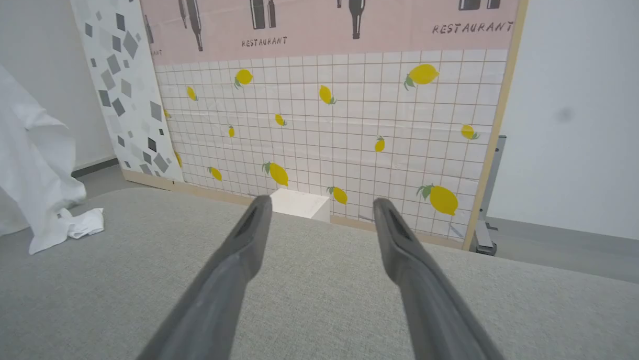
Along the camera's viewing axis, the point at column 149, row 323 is 23.0cm out.
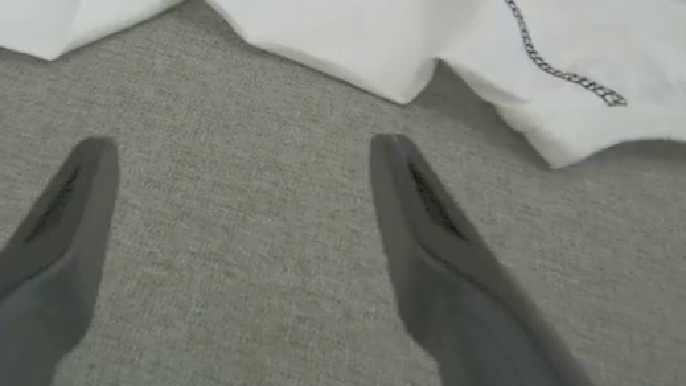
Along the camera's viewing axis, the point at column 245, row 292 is 16.3cm out.
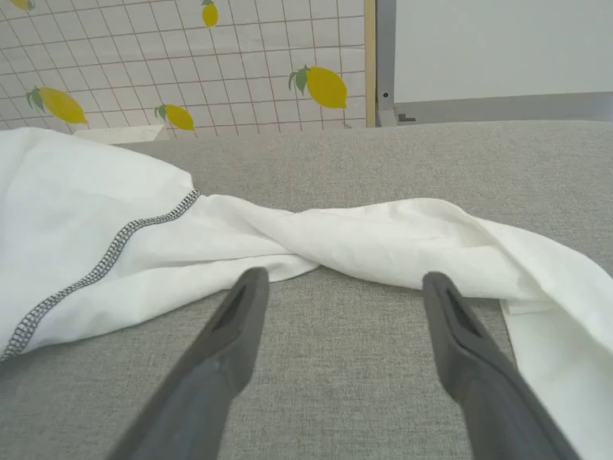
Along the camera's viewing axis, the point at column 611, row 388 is 15.6cm out.
